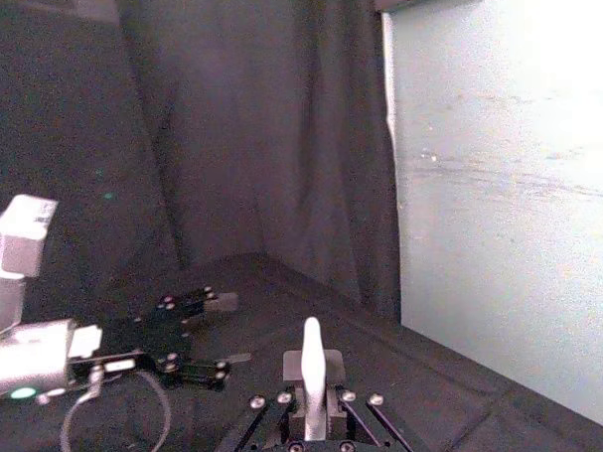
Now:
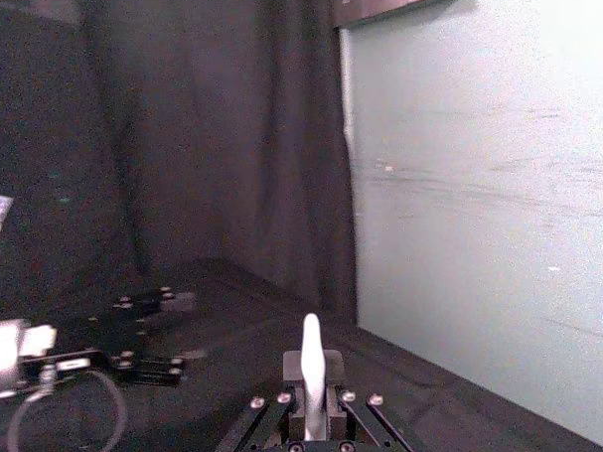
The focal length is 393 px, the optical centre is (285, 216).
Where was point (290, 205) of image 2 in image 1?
[330, 198]
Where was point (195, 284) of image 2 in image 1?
[235, 279]
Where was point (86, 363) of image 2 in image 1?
[133, 364]
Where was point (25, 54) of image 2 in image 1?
[68, 55]
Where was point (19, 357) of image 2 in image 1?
[68, 358]
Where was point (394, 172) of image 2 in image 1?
[440, 162]
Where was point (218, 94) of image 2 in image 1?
[255, 87]
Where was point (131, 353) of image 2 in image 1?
[176, 355]
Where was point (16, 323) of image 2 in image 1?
[65, 323]
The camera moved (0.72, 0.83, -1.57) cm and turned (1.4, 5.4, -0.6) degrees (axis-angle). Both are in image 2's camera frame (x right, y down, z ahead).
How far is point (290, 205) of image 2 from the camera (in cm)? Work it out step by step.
Match in image 1: (330, 198)
Lens distortion: small
Without the rotation = (330, 198) rotated by (-1.4, -5.4, 0.6) degrees = (293, 208)
Shift in x = 293 - 290 = 3 px, too small to triangulate
Estimated depth ≈ 91.9 cm
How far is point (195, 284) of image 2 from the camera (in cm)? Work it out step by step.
Match in image 1: (235, 279)
Lens distortion: small
Without the rotation = (235, 279) rotated by (-1.4, -5.4, 0.6) degrees = (196, 289)
Shift in y = 289 - 284 = 5 px, too small to triangulate
Estimated depth ≈ 75.6 cm
